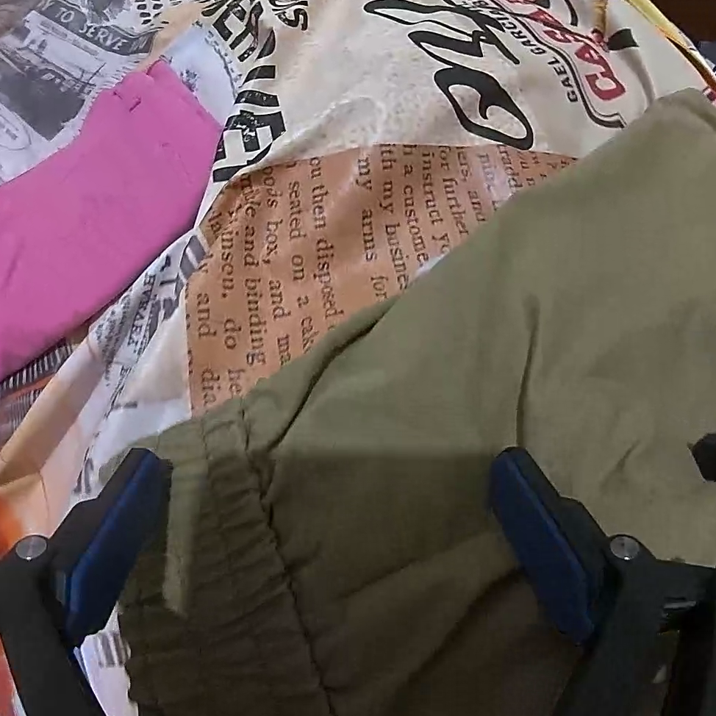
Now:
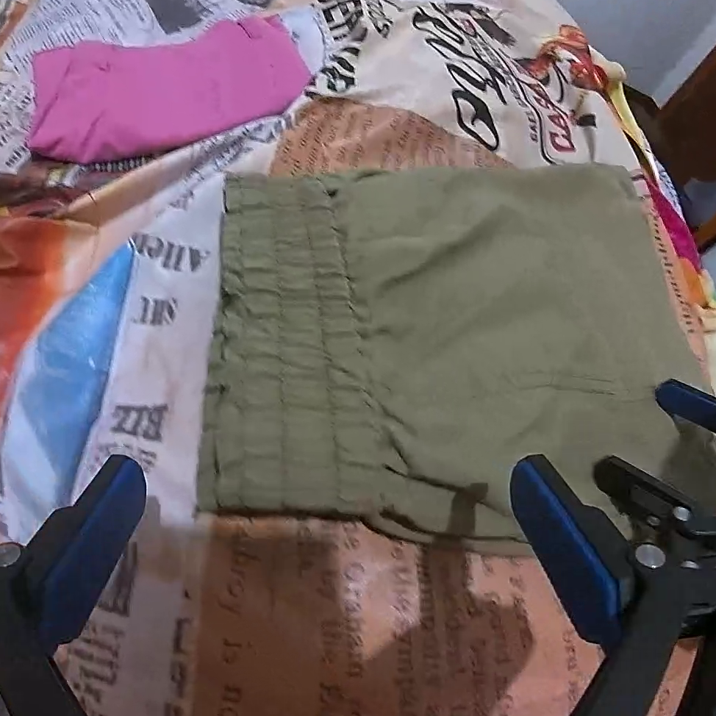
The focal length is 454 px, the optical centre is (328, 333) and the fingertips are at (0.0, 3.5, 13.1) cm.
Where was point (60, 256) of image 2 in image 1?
[14, 522]
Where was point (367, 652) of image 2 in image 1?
out of view
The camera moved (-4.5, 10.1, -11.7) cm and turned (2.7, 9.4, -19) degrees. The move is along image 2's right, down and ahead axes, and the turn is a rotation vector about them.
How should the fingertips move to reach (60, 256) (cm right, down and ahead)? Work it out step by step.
In image 1: (14, 522)
Lens distortion: too large to triangulate
Estimated depth ≈ 27.2 cm
Right of the camera ≈ -18.6 cm
Down from the camera ≈ -5.3 cm
Offset = (right, down, depth) - fingertips = (-18.6, -5.3, 27.2) - (0.0, 3.5, 13.1) = (-18.6, -8.8, 14.1) cm
Between the fingers? no
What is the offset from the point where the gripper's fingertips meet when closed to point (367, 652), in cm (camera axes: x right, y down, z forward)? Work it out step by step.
In image 1: out of view, so can't triangulate
Estimated depth ≈ 12.0 cm
Right of the camera ≈ 1.3 cm
Down from the camera ≈ 10.4 cm
Offset = (right, down, depth) - fingertips = (1.3, 10.4, 12.0) - (0.0, 3.5, 13.1) = (1.3, 6.9, -1.1) cm
Between the fingers? no
